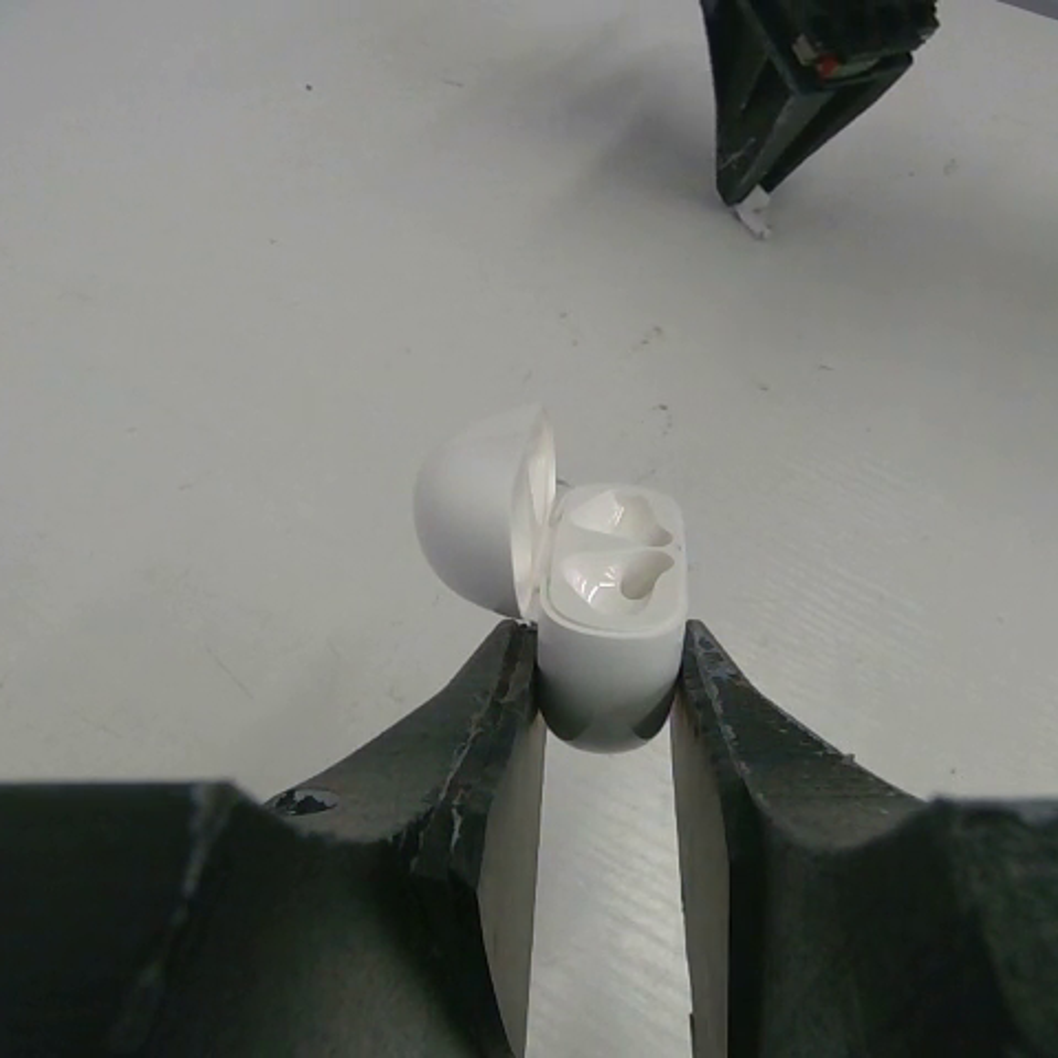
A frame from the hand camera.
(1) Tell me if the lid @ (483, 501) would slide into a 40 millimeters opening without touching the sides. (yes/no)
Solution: Yes.
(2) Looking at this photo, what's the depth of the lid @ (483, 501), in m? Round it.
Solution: 0.11 meters.
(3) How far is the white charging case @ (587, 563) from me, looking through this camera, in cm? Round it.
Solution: 12 centimeters.
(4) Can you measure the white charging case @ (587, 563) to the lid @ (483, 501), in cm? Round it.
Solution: 2 centimeters.
